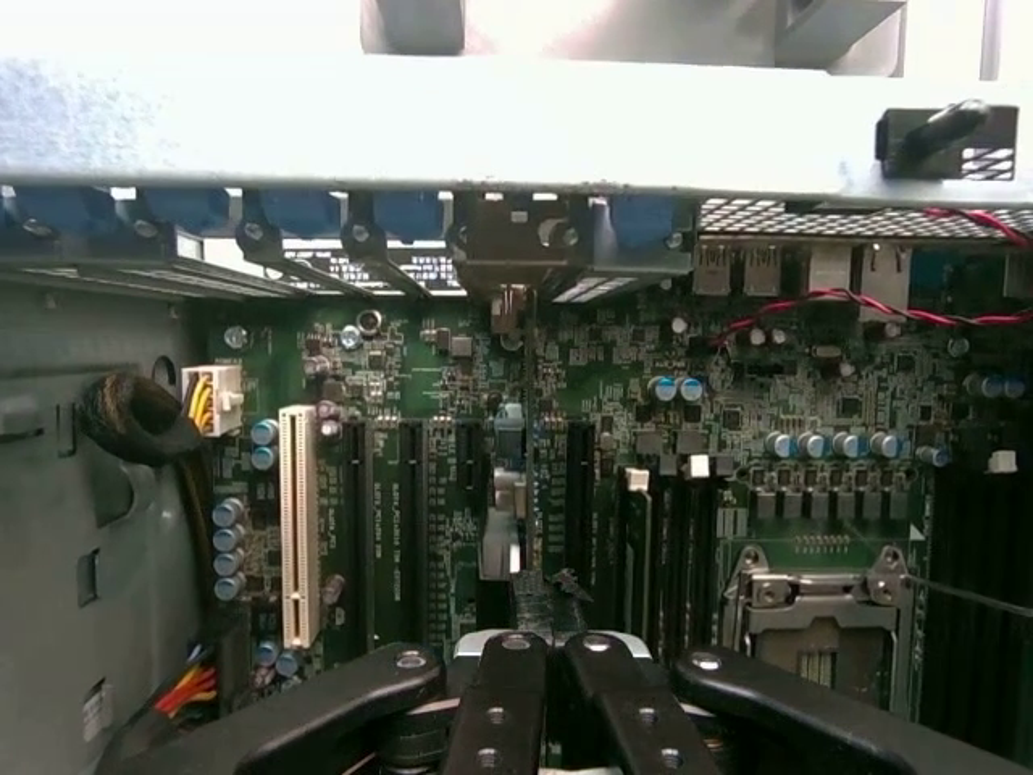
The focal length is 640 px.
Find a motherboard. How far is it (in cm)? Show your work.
Position in the image: (707, 460)
Endpoints: (216, 460), (932, 485)
Size in pixels = sqrt((932 - 216)^2 + (485 - 460)^2) = 716 px
Physical size ≈ 27.2 cm
Depth = focal length * physical size / size in pixels = 640 * 27.2 / 716 = 24.3 cm
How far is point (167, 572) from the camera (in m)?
0.216
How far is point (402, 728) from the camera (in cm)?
9.3
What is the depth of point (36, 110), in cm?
7.9
